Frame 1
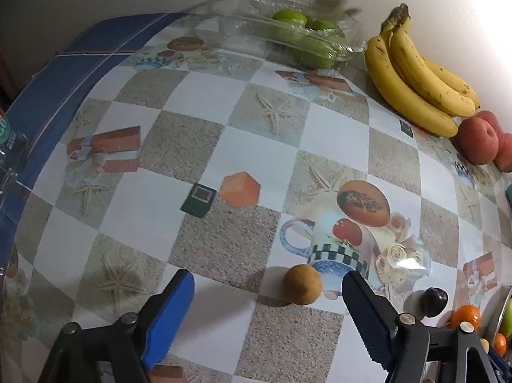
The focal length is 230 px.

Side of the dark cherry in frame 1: right.
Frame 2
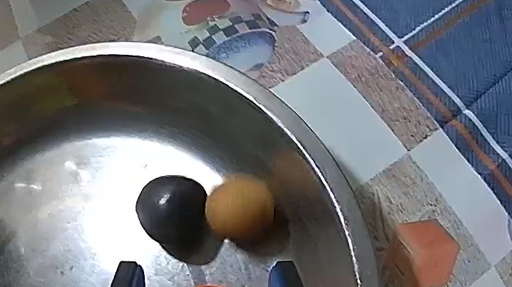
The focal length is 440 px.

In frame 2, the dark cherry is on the left.
